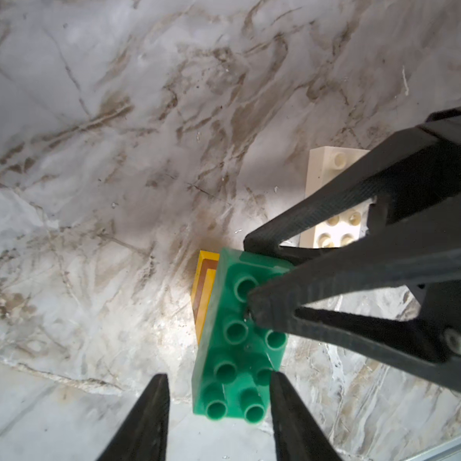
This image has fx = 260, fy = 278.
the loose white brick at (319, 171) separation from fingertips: 126 mm
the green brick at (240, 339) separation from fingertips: 17 mm
